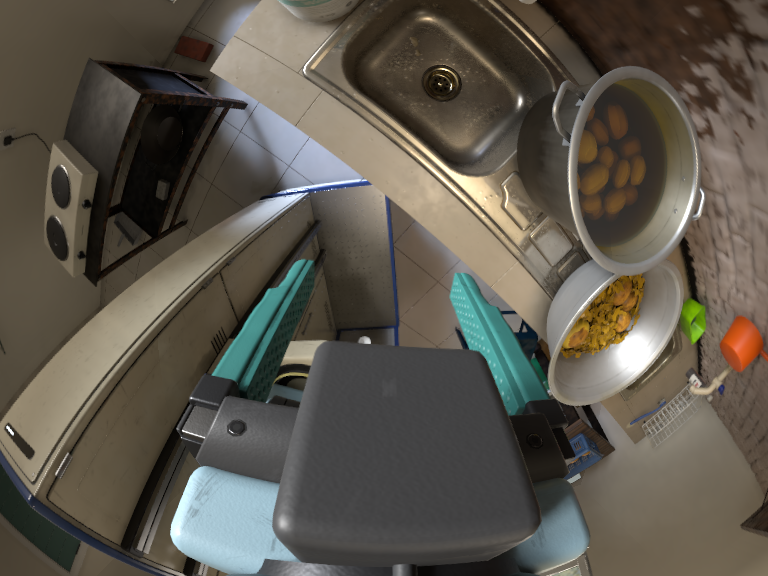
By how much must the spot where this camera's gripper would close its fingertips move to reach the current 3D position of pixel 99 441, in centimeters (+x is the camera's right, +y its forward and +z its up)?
(-32.8, 1.6, -18.2)

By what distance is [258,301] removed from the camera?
642 millimetres

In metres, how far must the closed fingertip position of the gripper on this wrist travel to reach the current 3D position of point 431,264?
1.39

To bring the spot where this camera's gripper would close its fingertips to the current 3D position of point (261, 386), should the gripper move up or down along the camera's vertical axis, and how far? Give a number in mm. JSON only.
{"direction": "down", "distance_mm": 38}

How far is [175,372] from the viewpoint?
0.35 metres

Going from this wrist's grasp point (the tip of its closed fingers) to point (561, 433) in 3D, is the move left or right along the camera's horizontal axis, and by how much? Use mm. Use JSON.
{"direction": "right", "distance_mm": 53}

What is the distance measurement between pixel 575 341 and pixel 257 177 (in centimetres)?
149.9

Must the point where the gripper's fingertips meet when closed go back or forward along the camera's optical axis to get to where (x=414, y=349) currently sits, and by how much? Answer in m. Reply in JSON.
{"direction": "back", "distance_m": 0.119}

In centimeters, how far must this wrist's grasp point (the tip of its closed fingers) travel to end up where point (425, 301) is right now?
149.6

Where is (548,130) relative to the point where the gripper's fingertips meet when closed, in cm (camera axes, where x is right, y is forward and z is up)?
(26.5, 20.0, 24.8)

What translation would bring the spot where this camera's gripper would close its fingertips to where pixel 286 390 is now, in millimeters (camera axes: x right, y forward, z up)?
(-174, 309, -188)

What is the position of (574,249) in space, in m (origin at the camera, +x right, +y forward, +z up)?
(0.468, 0.605, 0.095)

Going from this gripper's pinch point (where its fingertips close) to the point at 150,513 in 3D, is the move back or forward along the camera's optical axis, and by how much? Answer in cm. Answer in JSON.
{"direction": "forward", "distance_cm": 2.9}

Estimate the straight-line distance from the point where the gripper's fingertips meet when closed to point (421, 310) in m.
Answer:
1.53

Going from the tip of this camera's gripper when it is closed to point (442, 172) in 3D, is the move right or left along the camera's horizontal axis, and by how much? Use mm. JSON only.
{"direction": "right", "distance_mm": 115}

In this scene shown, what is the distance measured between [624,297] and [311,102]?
890 millimetres

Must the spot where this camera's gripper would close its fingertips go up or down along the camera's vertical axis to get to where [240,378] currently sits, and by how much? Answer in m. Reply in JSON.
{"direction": "down", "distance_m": 0.032}

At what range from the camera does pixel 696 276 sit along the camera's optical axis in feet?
1.89

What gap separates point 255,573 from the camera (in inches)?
1.07

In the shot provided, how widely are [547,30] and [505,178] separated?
36.4cm
